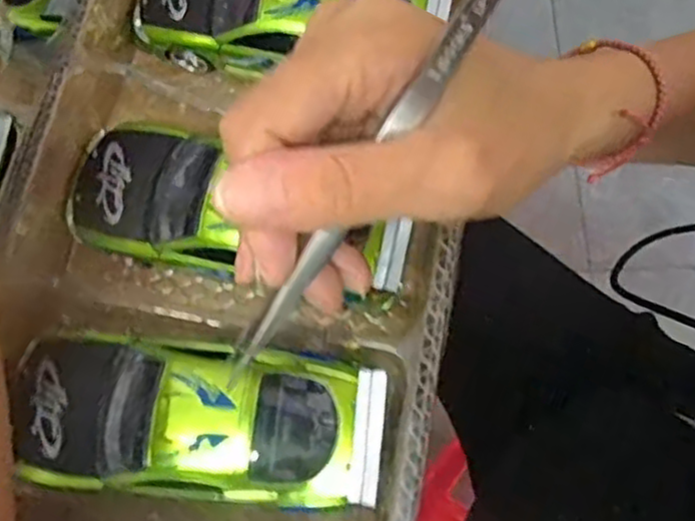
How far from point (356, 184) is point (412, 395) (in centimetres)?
9.0

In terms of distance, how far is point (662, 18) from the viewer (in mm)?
1101

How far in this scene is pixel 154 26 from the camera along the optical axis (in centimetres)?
28.3

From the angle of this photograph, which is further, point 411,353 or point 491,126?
point 411,353

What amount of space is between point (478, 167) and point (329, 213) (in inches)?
1.53

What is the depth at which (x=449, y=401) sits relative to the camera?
0.557 m

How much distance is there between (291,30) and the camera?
0.270 meters

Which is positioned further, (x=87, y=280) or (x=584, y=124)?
(x=87, y=280)

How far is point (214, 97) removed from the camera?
30.7 cm

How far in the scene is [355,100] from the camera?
17.5 cm

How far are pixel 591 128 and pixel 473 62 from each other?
5.1cm

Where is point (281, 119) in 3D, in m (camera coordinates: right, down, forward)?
(-0.016, -0.035, 0.174)

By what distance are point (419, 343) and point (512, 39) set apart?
949mm

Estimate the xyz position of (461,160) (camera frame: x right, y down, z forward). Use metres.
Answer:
(0.028, -0.025, 0.172)

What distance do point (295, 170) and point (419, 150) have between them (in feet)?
0.100

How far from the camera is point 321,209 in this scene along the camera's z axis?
0.170 meters

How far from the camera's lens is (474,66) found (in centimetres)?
18.4

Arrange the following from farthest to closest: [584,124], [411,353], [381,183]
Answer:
1. [411,353]
2. [584,124]
3. [381,183]

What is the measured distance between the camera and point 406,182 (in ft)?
0.565

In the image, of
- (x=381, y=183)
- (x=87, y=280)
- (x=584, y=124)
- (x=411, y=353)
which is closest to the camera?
(x=381, y=183)

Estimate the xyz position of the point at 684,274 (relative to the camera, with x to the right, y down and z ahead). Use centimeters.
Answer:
(51.0, 1.9, 106.0)

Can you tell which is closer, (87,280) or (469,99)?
(469,99)
